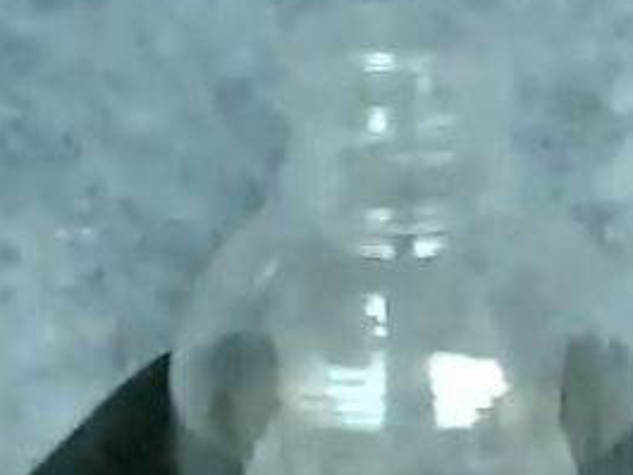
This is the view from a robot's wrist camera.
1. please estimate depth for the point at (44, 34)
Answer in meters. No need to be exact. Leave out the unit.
0.11
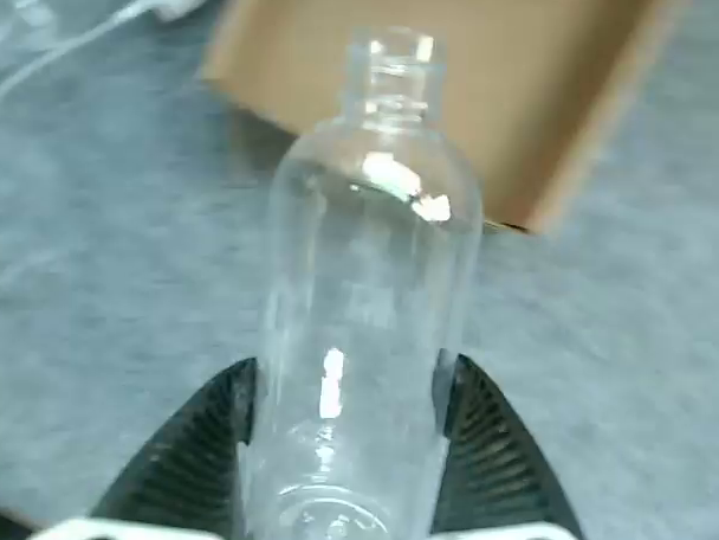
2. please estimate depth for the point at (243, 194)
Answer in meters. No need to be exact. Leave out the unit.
0.25
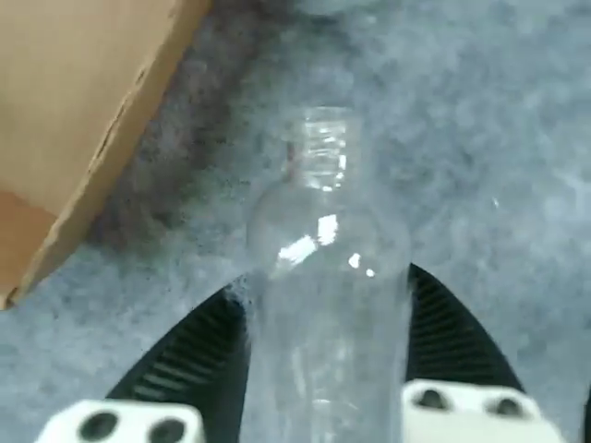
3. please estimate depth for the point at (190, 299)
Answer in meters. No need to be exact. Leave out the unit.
0.16
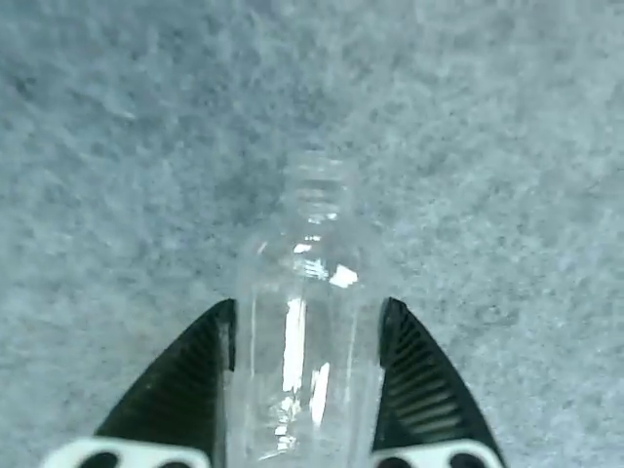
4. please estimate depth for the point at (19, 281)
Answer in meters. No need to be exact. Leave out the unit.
0.13
